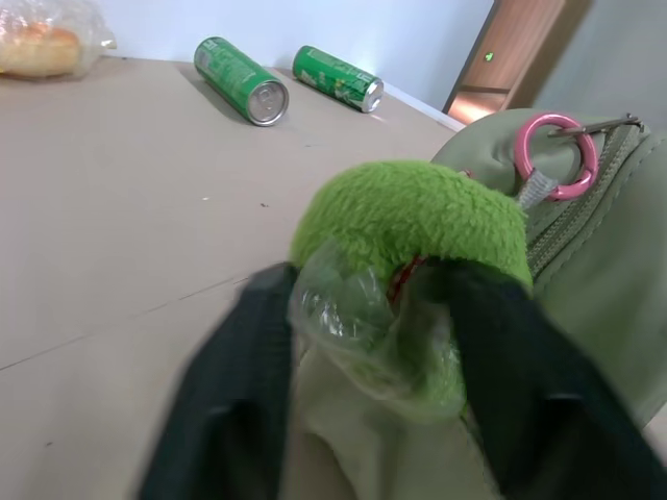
distance from camera to the spot at (649, 199): 10.3 centimeters
the green plush keychain at (417, 218) z distance from camera: 9.2 centimeters
relative depth the spot at (63, 298) wrt the spot at (516, 249): 10.3 centimeters
depth to the spot at (550, 150): 11.3 centimeters
